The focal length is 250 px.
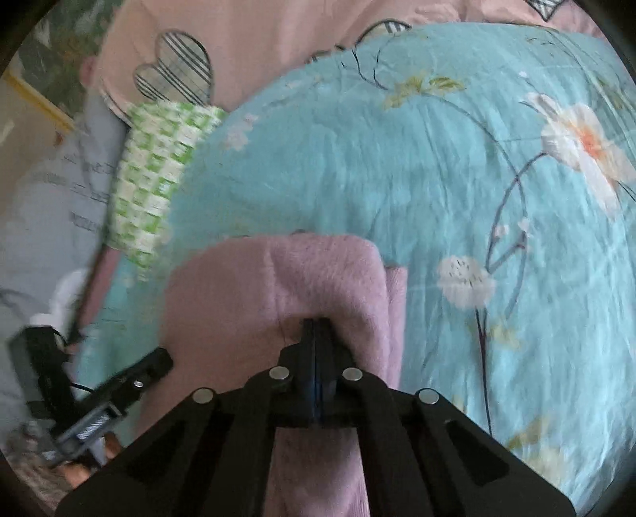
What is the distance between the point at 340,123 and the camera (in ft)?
0.645

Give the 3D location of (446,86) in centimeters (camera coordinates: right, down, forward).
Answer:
(10.8, -14.9, 14.2)

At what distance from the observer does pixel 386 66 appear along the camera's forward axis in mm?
183

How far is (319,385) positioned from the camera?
7.6 centimetres

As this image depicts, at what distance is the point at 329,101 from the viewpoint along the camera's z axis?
0.215 m

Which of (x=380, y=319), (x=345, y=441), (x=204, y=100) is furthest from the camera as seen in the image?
(x=204, y=100)

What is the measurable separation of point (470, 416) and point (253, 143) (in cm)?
33.3

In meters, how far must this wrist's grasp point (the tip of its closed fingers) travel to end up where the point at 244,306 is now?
0.044

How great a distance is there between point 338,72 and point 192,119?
12.13 inches

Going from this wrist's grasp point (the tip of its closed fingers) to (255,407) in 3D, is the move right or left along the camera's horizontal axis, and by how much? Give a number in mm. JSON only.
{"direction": "left", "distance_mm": 19}

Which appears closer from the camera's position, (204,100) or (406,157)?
(406,157)

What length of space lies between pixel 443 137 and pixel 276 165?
16.0 cm

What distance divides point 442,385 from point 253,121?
35.2 cm

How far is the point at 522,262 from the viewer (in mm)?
100

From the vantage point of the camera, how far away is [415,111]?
15.6cm

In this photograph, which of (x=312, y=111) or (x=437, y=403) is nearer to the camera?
(x=437, y=403)

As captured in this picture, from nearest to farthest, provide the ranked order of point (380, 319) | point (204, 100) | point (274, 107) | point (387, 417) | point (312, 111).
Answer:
point (387, 417)
point (380, 319)
point (312, 111)
point (274, 107)
point (204, 100)

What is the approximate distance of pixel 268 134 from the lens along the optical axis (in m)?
0.259

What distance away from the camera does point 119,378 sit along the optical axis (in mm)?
136

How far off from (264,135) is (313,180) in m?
0.128

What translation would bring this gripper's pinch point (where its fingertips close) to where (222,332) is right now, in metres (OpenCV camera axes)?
(-0.058, 0.004, 0.009)

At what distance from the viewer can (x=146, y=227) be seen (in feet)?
1.282

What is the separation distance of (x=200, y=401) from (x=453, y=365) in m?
0.114

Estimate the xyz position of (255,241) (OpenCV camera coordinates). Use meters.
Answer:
(-0.036, -0.014, 0.142)

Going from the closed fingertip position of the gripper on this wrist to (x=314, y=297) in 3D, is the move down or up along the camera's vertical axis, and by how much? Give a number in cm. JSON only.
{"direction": "up", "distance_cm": 2.1}

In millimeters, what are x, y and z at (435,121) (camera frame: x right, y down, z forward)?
(88, -107, 145)

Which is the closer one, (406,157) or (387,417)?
(387,417)
